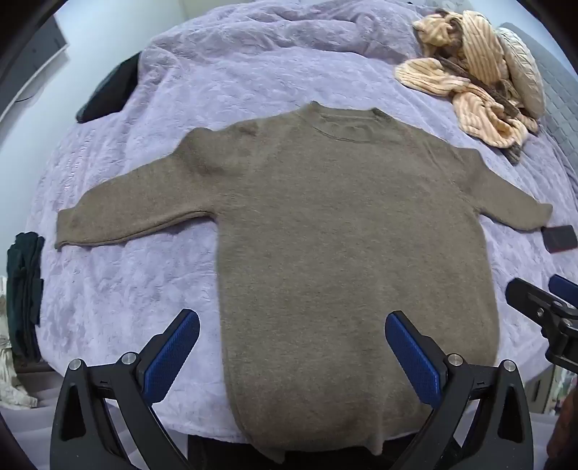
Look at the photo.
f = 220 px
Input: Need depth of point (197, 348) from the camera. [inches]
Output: 9.0in
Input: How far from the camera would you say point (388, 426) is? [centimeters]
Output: 18.4cm
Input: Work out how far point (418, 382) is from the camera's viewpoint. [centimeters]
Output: 6.7cm
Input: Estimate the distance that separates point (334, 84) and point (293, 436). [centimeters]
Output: 61.2cm
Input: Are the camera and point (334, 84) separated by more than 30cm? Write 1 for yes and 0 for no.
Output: 1
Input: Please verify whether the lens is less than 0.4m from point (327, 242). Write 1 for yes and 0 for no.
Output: 1
